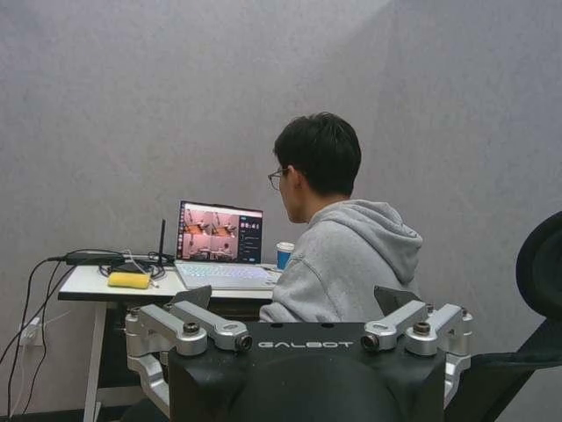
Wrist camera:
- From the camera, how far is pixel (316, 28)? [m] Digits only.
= 1.61
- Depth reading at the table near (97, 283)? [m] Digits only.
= 1.00
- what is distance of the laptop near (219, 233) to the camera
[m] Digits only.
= 1.36
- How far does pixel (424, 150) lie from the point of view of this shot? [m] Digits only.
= 1.44
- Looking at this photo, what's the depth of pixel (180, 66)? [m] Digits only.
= 1.42
